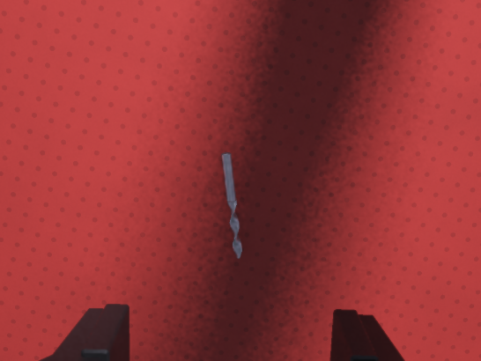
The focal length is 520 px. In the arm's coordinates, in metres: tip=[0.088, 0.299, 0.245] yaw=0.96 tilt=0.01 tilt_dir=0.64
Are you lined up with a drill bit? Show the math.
Drill bit: pixel (232, 201)
Spot straight below the gripper: (232, 191)
Error right in the picture ≈ 0.000 m
Error up in the picture ≈ -0.005 m
Picture right, in the arm's axes = (cos(yaw), sin(yaw)) = (cos(0.96), sin(0.96)) = (0.574, 0.819)
Picture up, in the arm's axes = (-sin(yaw), cos(yaw)) = (-0.819, 0.574)
Move = error right × picture right + error up × picture up = 0.000 × (0.574, 0.819) + (-0.005) × (-0.819, 0.574) = (0.004, -0.003) m
New position = tip + move = (0.088, 0.299) + (0.004, -0.003) = (0.092, 0.296) m
Length of the move = √(0.004² + (-0.003)²) = 0.005 m
Lined up (within 0.02 m)? 0.005 < 0.02, so yes
